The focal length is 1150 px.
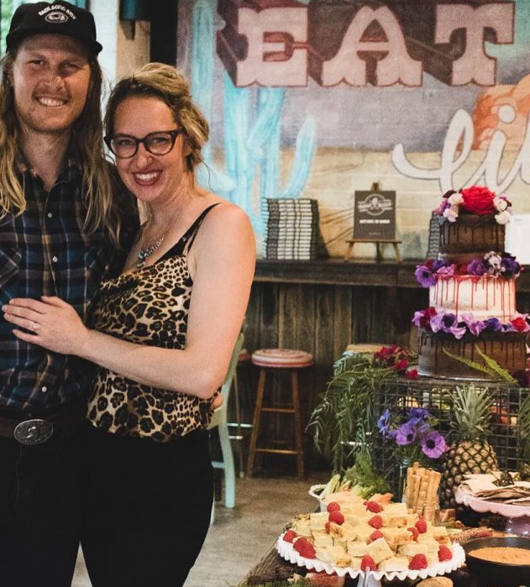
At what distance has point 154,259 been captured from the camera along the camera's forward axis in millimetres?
2235

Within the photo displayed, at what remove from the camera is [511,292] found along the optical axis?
11.2ft

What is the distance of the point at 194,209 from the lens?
2261 mm

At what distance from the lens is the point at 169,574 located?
220cm

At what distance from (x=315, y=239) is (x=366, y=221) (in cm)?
31

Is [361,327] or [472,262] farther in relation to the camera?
[361,327]

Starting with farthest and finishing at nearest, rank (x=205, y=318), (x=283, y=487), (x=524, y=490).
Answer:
(x=283, y=487), (x=524, y=490), (x=205, y=318)

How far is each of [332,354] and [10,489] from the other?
15.9 feet

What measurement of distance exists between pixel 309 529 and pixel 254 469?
434 cm

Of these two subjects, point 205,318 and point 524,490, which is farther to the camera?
point 524,490

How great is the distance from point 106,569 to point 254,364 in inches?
174

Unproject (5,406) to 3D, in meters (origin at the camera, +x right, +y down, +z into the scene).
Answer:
(-0.47, 0.21, 2.08)

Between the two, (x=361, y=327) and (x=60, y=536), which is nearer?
(x=60, y=536)

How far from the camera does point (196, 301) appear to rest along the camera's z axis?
2.14 metres

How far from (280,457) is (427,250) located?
1524mm

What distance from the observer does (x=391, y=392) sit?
10.6ft

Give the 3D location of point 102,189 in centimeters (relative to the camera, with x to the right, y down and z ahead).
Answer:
(-32, -20, 223)

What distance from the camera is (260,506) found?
5971 mm

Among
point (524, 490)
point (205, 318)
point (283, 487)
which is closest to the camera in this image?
point (205, 318)

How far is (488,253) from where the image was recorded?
335 centimetres

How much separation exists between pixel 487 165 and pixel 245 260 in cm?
470

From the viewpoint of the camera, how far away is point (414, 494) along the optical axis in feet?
8.91

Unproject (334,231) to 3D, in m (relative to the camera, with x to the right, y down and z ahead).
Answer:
(0.41, -0.37, 6.84)
